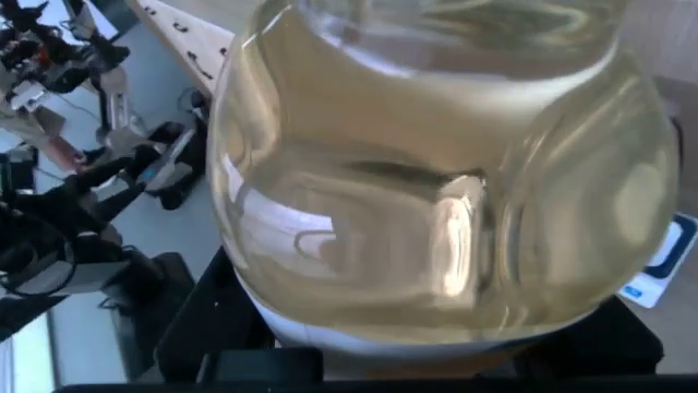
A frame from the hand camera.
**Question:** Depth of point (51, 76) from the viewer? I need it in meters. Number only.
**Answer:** 1.433

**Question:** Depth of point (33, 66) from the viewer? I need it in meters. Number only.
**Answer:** 1.503

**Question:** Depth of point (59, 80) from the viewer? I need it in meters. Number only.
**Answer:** 1.412

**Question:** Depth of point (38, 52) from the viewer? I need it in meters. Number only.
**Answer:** 1.489

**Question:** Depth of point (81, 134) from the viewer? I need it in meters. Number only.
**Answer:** 1.762

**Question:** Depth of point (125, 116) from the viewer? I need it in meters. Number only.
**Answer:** 1.681

